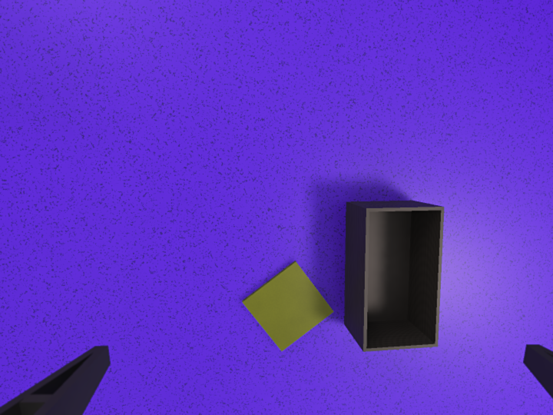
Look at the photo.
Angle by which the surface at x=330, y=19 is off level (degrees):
0°
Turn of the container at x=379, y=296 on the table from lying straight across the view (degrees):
90°
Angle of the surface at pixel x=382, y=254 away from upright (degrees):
90°
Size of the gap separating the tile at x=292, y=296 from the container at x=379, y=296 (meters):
0.01 m
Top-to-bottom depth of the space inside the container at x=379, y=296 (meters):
0.04 m
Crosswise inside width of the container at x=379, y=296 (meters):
0.05 m
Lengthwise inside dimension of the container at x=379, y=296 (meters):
0.10 m
